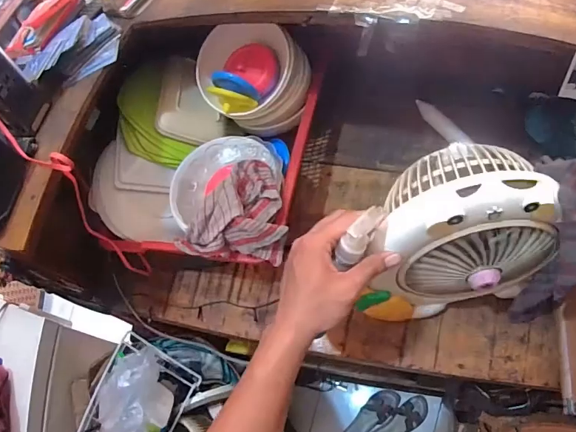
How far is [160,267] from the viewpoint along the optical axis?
731mm

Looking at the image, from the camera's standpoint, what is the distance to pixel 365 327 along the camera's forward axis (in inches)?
24.45

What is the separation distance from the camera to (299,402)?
1.512 m

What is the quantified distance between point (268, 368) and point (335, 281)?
0.335 ft

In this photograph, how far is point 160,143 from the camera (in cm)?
65.8

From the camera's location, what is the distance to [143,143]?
2.167ft

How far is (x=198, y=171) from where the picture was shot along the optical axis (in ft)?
2.134

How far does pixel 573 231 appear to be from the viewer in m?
0.370

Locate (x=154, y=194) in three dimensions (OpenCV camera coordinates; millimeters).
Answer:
(-200, -35, 654)

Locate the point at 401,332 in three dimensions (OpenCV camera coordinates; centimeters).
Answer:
(15.6, 16.2, 60.4)

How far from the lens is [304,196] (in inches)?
28.88

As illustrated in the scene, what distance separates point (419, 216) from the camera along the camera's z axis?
405mm

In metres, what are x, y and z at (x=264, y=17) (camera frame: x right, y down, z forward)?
(-0.044, -0.237, 0.518)

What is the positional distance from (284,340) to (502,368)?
0.337 meters
